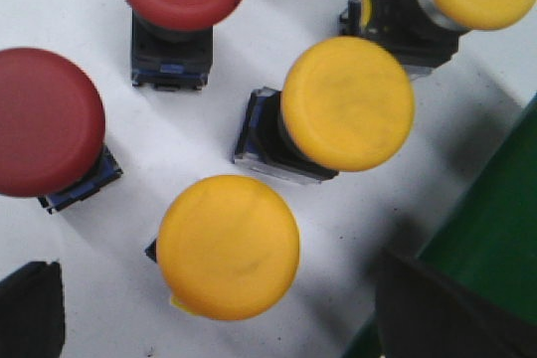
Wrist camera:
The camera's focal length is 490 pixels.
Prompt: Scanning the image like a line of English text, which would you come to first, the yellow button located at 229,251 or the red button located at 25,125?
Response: the red button

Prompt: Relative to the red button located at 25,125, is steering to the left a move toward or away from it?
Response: toward

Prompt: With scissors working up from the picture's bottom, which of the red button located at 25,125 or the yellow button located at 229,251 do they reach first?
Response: the yellow button

